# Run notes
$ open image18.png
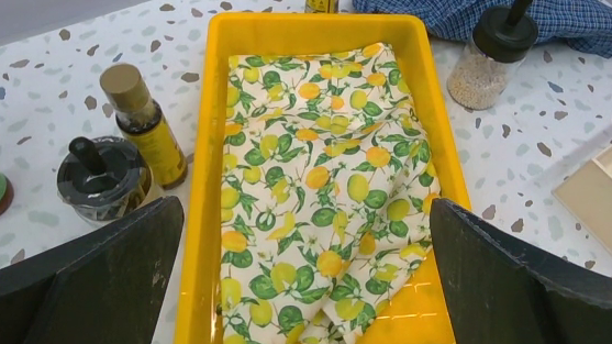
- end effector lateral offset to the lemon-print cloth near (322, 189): right by 3 millimeters
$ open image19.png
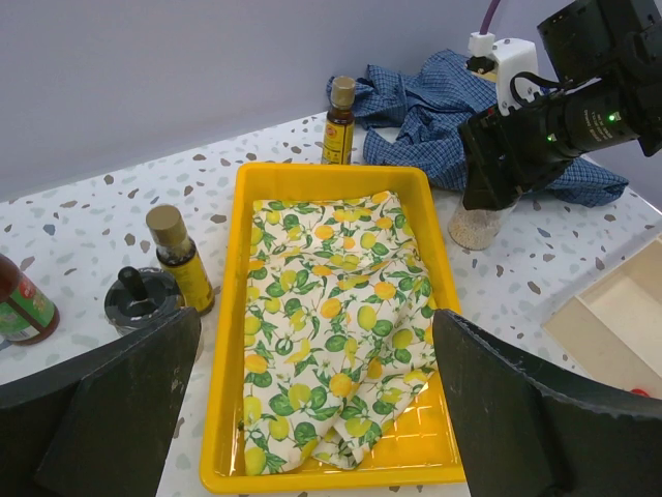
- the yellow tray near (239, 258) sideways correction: left by 98 millimeters
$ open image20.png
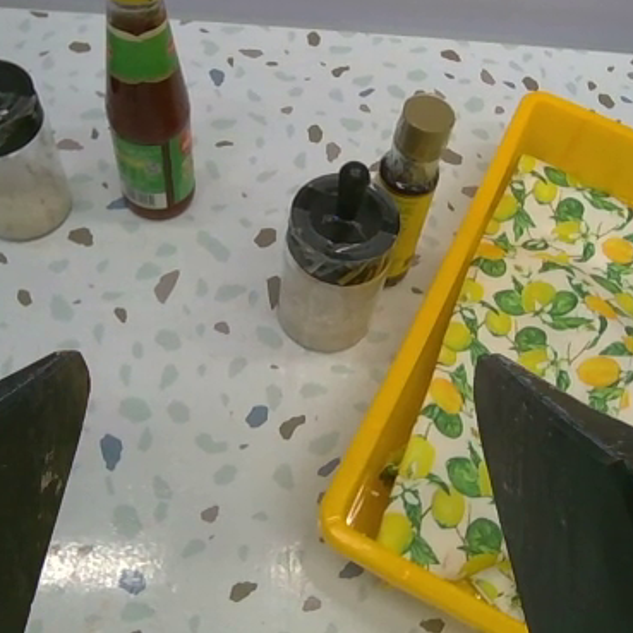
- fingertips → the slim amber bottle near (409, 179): 256 millimeters
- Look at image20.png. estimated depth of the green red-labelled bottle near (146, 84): 387 millimeters
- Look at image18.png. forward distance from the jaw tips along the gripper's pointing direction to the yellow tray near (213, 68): 266 millimeters
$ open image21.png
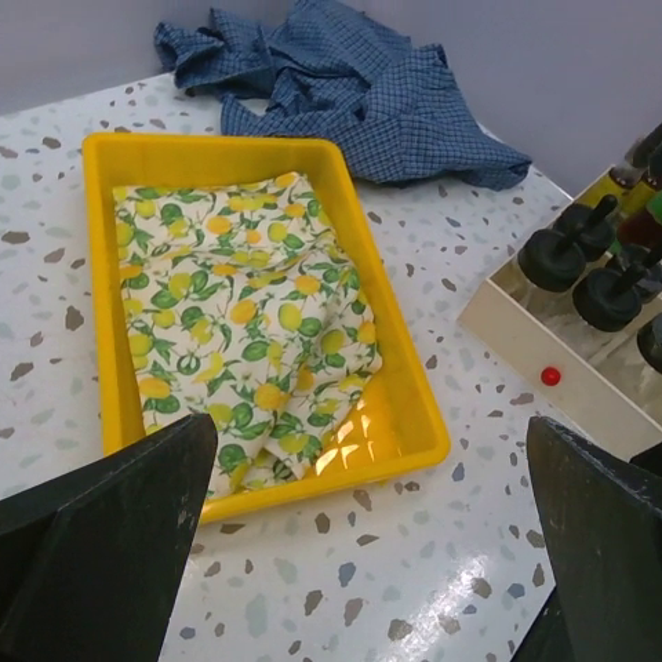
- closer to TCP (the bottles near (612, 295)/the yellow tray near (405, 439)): the yellow tray
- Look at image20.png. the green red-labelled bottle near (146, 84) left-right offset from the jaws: left by 89 millimeters
